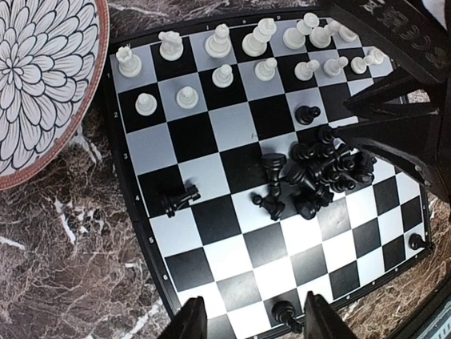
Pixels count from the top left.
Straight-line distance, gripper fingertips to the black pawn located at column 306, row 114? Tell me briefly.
Around 15.3cm, I'd say.

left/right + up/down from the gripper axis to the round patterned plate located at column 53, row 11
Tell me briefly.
The gripper should go 17.5cm to the left and 13.8cm up.

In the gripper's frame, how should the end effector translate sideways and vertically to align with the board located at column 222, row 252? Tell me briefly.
It's 2.3cm to the left and 5.8cm down.

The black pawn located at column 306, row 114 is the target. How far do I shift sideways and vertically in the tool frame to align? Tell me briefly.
Move 4.1cm to the right and 3.7cm up.

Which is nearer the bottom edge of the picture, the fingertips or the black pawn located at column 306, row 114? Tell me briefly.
The fingertips are nearer the bottom of the picture than the black pawn located at column 306, row 114.

